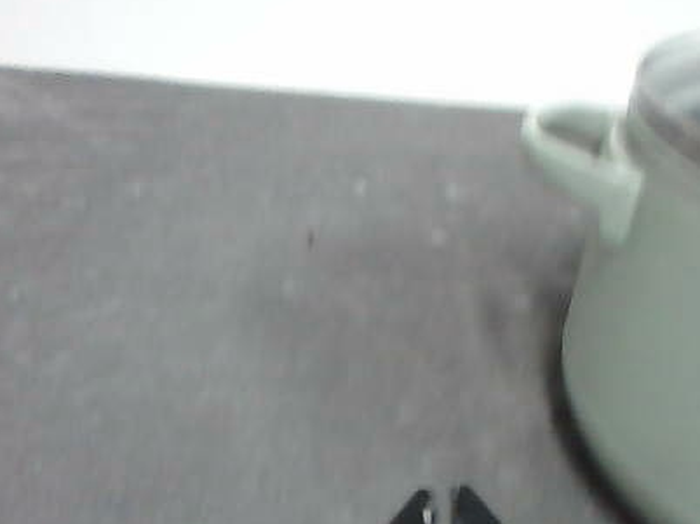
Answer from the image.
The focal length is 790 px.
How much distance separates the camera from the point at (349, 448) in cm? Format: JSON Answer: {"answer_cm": 31.5}
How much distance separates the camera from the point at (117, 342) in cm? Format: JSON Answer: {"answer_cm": 37.6}
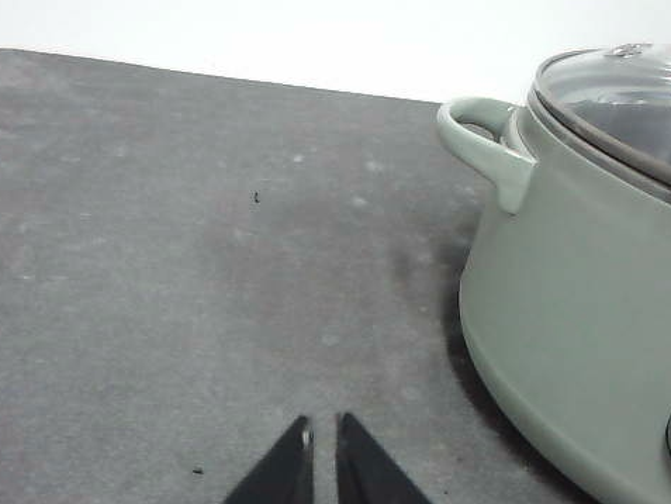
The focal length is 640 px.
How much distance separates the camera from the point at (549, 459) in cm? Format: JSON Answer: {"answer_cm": 26.3}
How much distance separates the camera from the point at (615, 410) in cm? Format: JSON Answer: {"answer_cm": 22.5}
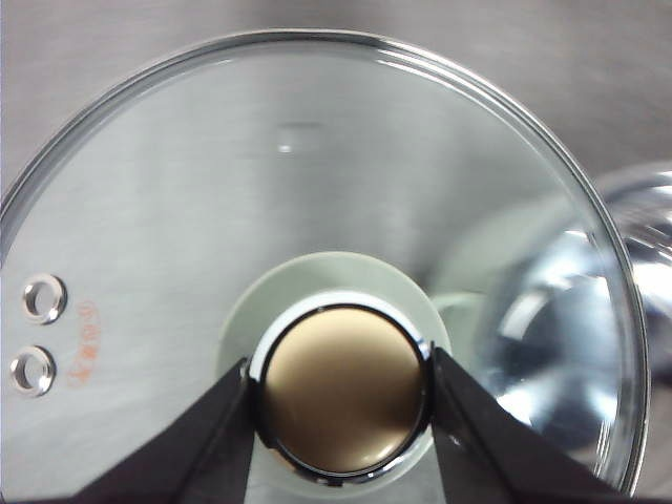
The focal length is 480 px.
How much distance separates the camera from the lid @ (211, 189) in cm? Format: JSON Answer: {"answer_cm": 37.1}
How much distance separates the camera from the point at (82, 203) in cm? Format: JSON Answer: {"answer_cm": 36.2}
